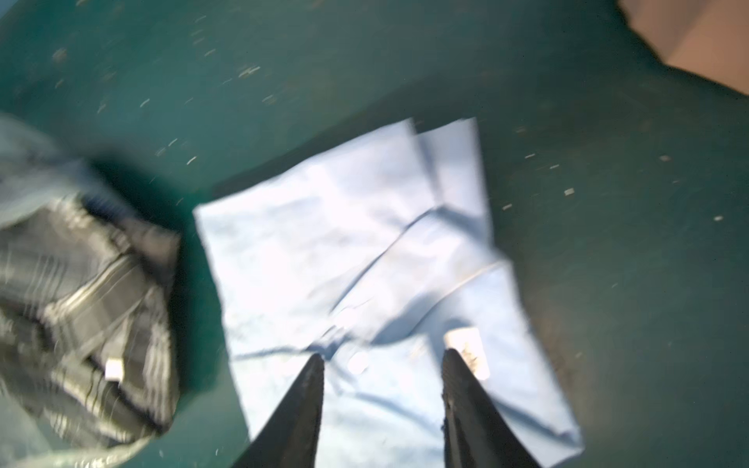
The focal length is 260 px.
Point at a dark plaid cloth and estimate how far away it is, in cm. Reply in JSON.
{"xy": [87, 270], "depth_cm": 23.4}
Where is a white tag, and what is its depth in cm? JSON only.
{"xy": [461, 338], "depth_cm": 16.2}
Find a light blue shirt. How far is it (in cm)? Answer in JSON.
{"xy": [355, 260], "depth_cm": 17.9}
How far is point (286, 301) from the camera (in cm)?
19.7
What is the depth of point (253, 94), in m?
0.20
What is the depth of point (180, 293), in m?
0.26
